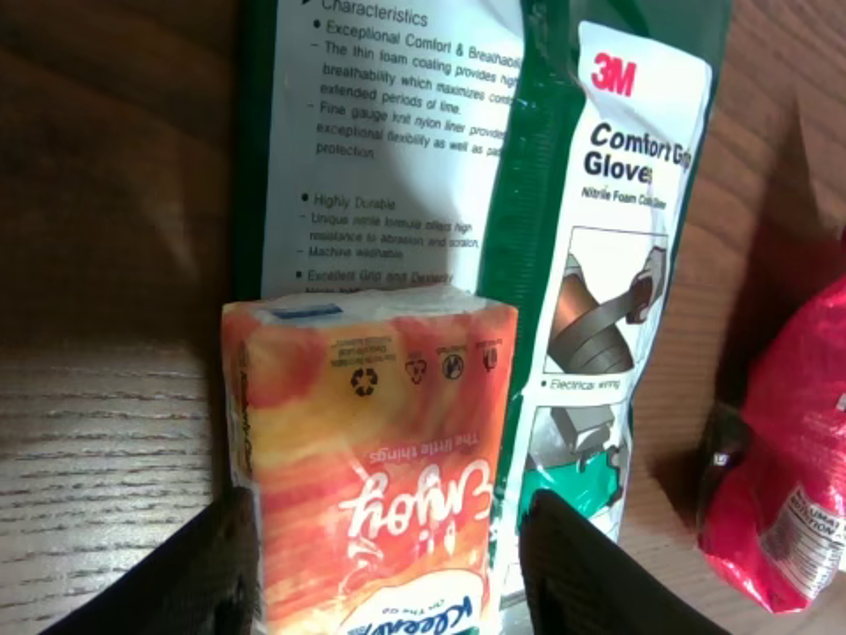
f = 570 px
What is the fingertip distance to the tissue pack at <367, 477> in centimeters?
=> 0.9 cm.
